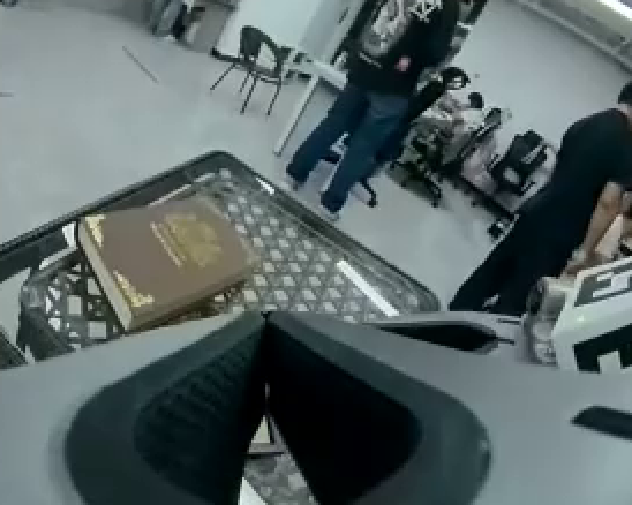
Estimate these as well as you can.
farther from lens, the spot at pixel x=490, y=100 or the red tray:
no red tray in view
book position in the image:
x=169, y=257
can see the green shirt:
no
